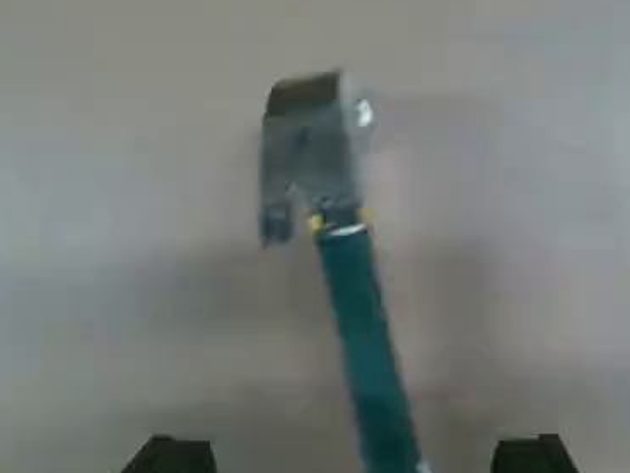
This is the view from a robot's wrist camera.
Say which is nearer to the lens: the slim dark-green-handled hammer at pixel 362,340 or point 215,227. The slim dark-green-handled hammer at pixel 362,340.
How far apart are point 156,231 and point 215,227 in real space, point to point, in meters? 0.023 meters.
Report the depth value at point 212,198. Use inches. 10.1 inches.
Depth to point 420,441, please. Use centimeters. 24.3 centimeters.
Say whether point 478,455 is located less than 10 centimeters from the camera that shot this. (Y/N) N.
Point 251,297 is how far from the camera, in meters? 0.254 meters.
